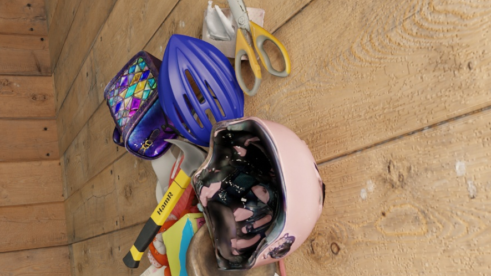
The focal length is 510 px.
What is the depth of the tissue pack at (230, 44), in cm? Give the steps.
Edges: (202, 25), (262, 25)
True span across the line of sight ≈ 11.6 cm
Apparent span = 262 - 202 = 60 px
Distance = focal length · true span / apparent span = 510 · 11.6 / 60 = 98.6 cm
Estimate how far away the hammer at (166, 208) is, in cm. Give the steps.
Edges: (184, 141), (136, 268)
True span across the line of sight ≈ 28.9 cm
Apparent span = √((184 - 136)² + (268 - 141)²) = 136 px
Distance = focal length · true span / apparent span = 510 · 28.9 / 136 = 108.4 cm
